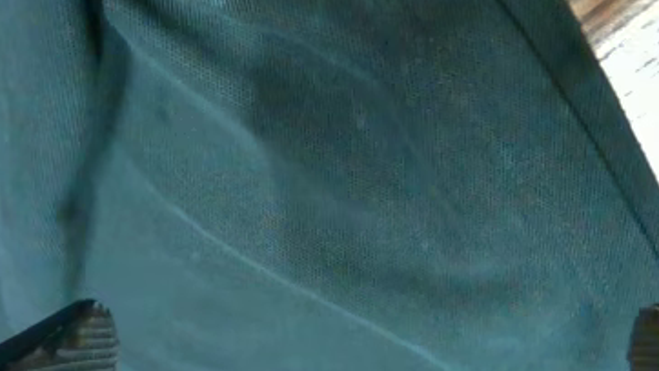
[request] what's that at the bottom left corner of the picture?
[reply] it's a dark, ridged gripper finger.
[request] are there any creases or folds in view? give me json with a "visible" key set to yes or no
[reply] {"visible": "yes"}
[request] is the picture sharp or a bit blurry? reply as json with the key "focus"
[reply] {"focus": "a bit blurry"}
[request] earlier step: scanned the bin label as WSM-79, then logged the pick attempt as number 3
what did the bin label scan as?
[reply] WSM-79
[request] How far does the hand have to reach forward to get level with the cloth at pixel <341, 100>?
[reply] 5.7 cm
